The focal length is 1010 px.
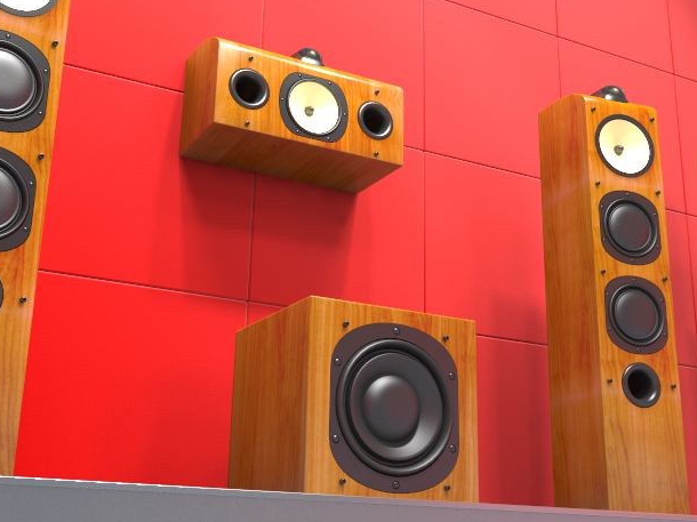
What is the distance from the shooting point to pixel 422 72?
2867 mm

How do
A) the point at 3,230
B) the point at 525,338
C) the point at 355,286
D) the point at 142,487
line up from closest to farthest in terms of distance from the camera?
1. the point at 142,487
2. the point at 3,230
3. the point at 355,286
4. the point at 525,338

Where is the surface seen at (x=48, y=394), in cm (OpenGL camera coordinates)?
(-63, -28, -215)

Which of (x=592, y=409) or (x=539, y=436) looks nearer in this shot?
(x=592, y=409)

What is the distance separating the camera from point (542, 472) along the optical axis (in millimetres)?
2724

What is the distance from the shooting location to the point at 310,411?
69.0 inches

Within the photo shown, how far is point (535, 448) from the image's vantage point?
8.97 feet

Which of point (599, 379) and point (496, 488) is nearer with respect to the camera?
point (599, 379)

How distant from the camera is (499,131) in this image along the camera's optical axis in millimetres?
2953

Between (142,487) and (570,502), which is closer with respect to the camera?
(142,487)

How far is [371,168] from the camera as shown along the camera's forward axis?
97.8 inches

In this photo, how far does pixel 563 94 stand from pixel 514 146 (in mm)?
297

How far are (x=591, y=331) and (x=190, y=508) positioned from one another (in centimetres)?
117

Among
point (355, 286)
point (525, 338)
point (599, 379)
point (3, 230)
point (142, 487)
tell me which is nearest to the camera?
point (142, 487)

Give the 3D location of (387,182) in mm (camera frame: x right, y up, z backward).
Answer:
(106, 212, -2715)

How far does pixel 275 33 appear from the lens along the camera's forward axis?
2656 millimetres

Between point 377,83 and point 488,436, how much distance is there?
962 mm

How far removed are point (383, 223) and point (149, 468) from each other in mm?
888

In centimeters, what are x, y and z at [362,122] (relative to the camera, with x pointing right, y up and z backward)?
(3, 33, -243)

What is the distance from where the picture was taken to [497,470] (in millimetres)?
2657

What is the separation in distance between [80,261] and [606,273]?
118cm

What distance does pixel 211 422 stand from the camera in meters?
2.31

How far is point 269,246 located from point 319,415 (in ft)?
2.65
